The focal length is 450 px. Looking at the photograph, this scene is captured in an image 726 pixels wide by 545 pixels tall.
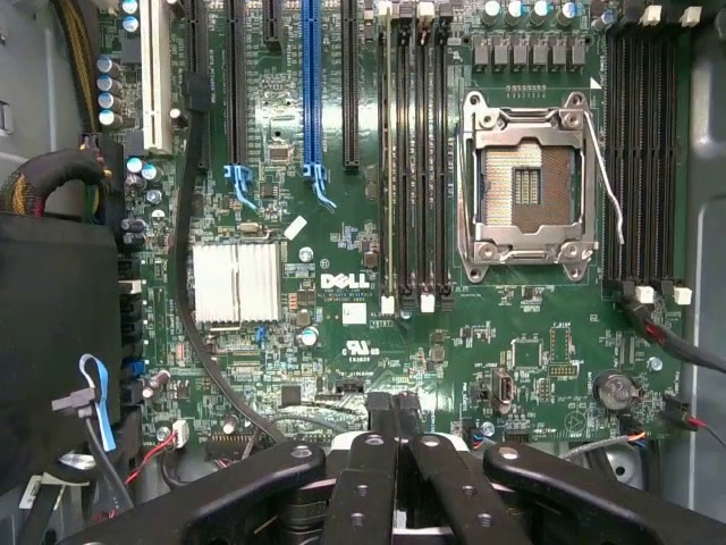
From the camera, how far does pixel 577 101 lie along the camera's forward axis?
0.243 metres

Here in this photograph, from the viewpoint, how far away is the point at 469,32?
24.0 cm

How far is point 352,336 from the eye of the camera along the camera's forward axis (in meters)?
0.248

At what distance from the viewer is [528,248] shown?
0.792ft

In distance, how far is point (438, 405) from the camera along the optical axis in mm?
250

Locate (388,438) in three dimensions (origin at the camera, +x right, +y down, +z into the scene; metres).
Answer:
(0.007, 0.041, 0.113)

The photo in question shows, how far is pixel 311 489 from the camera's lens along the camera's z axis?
9.5cm

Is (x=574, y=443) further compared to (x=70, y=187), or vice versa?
(x=574, y=443)

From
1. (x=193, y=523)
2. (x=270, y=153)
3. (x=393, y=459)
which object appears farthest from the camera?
(x=270, y=153)

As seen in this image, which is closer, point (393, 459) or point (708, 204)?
point (393, 459)

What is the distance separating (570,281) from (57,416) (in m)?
0.253

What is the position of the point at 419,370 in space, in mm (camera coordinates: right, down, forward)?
(32, 52, 249)

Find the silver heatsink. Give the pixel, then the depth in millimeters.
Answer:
(236, 284), 239 millimeters

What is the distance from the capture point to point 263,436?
0.805 ft

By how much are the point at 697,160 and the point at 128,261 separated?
31.2 centimetres

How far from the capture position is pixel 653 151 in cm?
24.1

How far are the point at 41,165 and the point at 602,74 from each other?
0.276 metres

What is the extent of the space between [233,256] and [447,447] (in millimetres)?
166

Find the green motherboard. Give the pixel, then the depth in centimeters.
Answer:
[374,340], 24.8 centimeters
